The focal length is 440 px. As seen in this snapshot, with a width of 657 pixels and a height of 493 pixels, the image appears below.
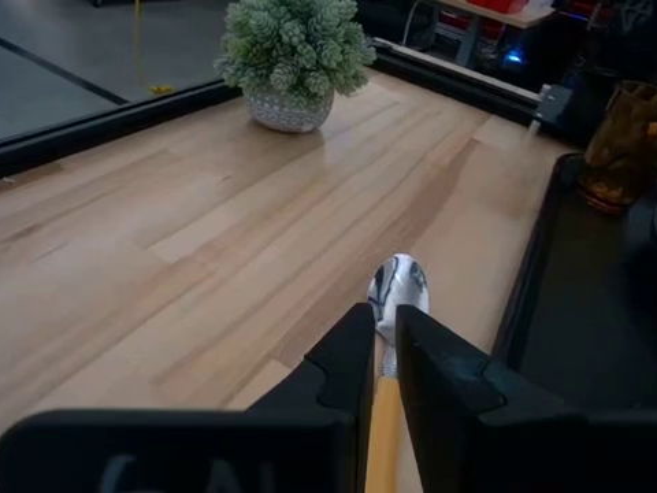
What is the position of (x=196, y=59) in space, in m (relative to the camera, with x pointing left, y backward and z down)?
(0.916, -3.122, -1.298)

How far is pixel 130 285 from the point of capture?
28.1cm

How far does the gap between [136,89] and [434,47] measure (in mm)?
1945

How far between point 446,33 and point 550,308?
10.172ft

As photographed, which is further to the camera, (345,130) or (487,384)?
(345,130)

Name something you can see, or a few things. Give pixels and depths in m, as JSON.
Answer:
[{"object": "amber cup", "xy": [639, 126], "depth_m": 0.408}]

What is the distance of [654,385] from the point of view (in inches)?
11.21

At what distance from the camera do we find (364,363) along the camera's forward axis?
0.073 metres

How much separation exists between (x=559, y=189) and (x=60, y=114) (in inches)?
96.16

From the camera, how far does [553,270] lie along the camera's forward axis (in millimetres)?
364

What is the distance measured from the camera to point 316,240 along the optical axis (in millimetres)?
346

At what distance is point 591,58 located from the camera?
534mm

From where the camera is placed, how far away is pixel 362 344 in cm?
8.0

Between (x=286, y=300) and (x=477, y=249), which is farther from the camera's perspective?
(x=477, y=249)

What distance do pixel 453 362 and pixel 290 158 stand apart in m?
0.388

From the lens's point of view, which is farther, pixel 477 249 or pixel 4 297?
pixel 477 249

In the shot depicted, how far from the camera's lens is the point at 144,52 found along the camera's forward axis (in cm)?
306.0

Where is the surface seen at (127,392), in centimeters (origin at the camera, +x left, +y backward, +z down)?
(10.1, -22.6, 7.4)
